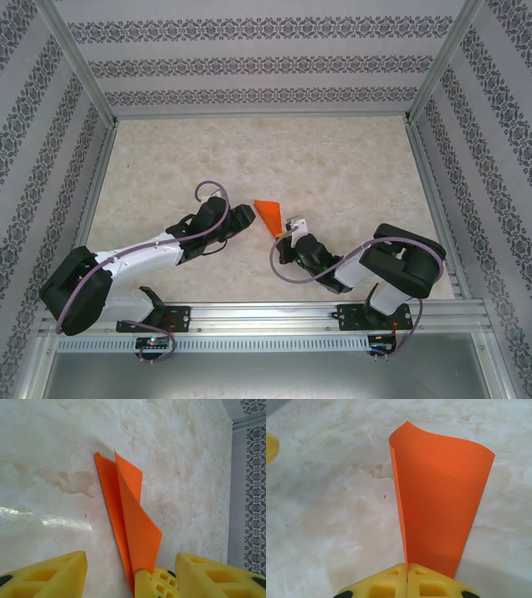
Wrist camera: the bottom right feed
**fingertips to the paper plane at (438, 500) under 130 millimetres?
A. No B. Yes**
B

